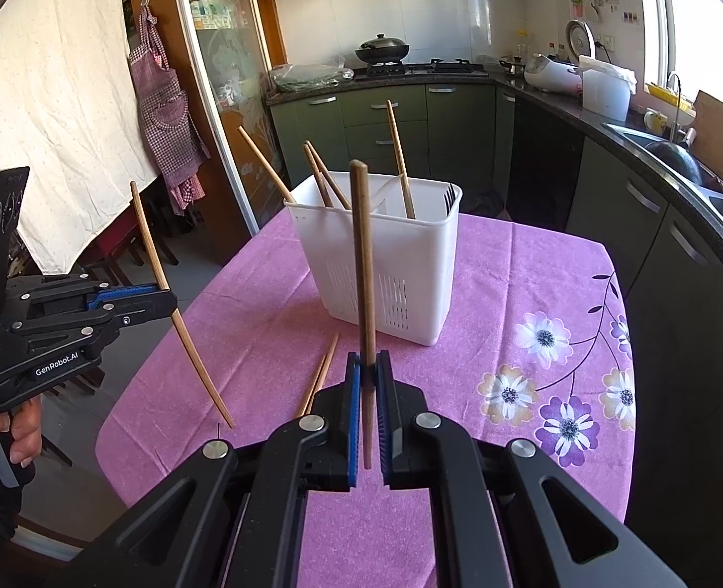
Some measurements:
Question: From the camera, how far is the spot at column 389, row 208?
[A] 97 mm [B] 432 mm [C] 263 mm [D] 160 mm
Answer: [C]

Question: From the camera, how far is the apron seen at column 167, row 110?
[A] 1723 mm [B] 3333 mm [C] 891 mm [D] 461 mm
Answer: [C]

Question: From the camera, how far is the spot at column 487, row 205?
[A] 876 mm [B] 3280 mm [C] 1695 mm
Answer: [C]

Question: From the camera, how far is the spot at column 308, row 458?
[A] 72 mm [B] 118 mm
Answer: [A]

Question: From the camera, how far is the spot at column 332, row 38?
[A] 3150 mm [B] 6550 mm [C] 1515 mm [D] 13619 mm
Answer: [C]

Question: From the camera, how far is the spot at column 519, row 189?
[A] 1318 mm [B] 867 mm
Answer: [A]

